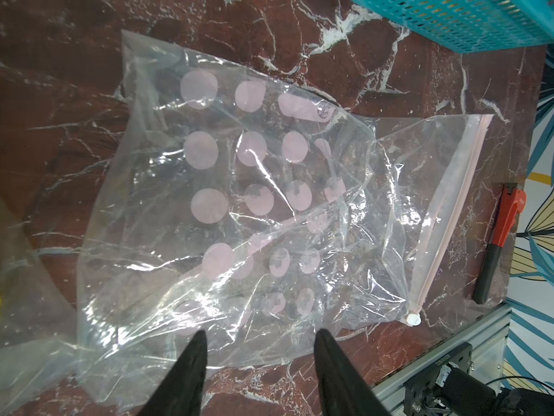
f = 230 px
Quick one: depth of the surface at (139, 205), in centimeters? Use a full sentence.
The distance from the camera to the surface at (139, 205) is 15.8 centimeters.
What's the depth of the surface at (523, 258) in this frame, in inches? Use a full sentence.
Measured from the camera, the surface at (523, 258) is 22.7 inches away.
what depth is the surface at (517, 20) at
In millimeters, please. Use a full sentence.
The surface at (517, 20) appears at a camera distance of 224 millimeters.
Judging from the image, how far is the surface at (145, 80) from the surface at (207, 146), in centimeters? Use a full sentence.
The distance from the surface at (145, 80) to the surface at (207, 146) is 5.6 centimeters.
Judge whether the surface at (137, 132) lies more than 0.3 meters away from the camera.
no
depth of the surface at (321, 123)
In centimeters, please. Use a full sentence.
The camera is separated from the surface at (321, 123) by 23.2 centimeters.
